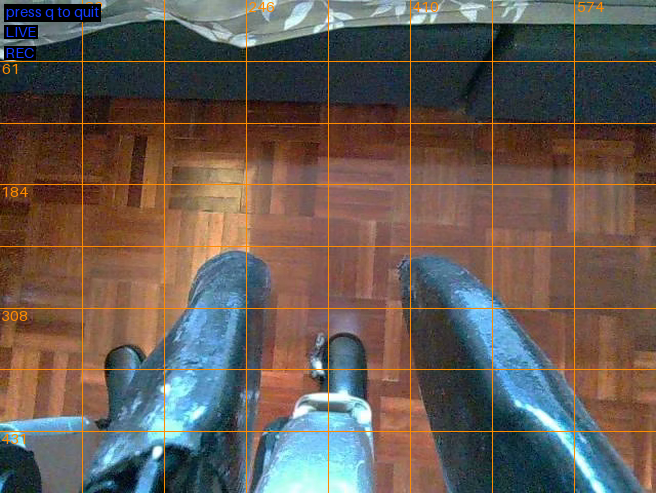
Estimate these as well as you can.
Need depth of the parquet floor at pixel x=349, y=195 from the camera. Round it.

Approx. 71 cm

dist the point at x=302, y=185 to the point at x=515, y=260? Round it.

Approx. 38 cm

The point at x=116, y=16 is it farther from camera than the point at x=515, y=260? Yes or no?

No

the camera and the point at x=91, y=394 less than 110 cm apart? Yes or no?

Yes

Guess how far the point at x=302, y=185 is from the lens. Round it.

Approx. 71 cm

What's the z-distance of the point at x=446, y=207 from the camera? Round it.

Approx. 70 cm

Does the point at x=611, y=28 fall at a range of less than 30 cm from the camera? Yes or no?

No

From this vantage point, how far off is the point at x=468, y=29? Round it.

Approx. 49 cm

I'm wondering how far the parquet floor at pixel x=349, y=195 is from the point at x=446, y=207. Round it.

Approx. 17 cm

